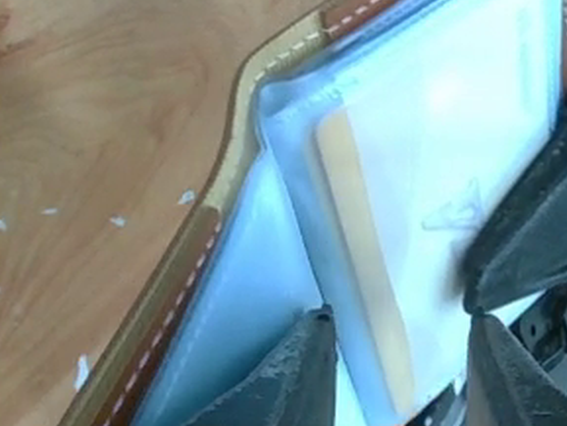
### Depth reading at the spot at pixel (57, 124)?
0.236 m

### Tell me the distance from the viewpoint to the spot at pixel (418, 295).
0.164 m

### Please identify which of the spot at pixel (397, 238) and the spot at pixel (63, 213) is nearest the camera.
the spot at pixel (397, 238)

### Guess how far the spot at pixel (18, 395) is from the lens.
0.222 m

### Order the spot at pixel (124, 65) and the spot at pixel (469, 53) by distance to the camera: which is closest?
the spot at pixel (469, 53)

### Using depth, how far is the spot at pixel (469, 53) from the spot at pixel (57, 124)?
0.130 m

